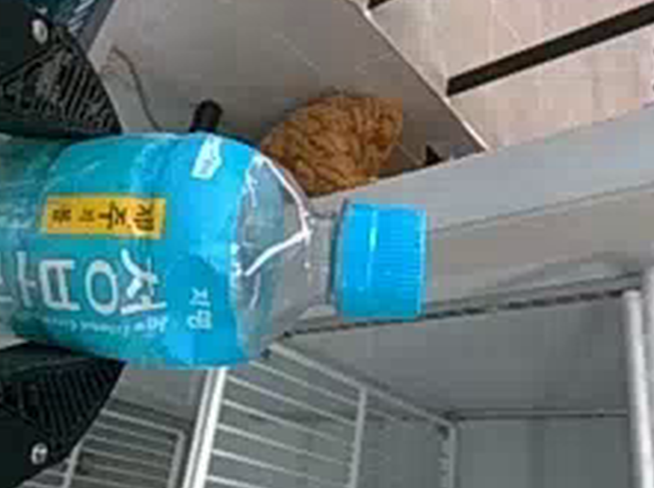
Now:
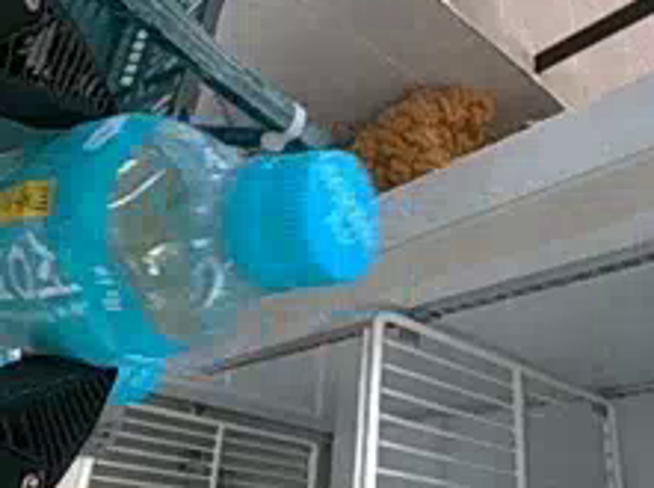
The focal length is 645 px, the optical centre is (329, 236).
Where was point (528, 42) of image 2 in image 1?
[444, 65]
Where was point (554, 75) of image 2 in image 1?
[466, 99]
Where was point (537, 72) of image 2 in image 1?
[448, 95]
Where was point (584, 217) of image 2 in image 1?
hidden
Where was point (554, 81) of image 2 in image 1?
[465, 104]
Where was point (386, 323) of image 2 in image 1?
hidden
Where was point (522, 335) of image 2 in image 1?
[367, 360]
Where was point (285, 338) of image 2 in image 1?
hidden
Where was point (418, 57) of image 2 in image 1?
[337, 65]
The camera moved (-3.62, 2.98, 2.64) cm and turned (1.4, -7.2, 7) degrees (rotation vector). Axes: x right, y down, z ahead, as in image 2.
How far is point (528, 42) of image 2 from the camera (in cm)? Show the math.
In image 1: (444, 65)
Lens distortion: small
Corrected for the turn = (444, 65) rotated by (-1.4, 7.2, -7) degrees = (507, 59)
Shift in x = 507 - 528 = -21 px
Pixels from centre = 507 - 329 = 178 px
Depth = (focal length * move right - pixels from centre * move ahead) / shift = (645 * (-3.62) - 178 * 2.64) / (-21) = (-2334.9 - 469.92) / (-21) = -2804.82 / (-21) = 133.6 cm
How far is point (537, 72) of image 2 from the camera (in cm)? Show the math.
In image 1: (448, 95)
Lens distortion: small
Corrected for the turn = (448, 95) rotated by (-1.4, 7.2, -7) degrees = (515, 89)
Shift in x = 515 - 537 = -22 px
Pixels from centre = 515 - 329 = 186 px
Depth = (focal length * move right - pixels from centre * move ahead) / shift = (645 * (-3.62) - 186 * 2.64) / (-22) = (-2334.9 - 491.04) / (-22) = -2825.94 / (-22) = 128.5 cm
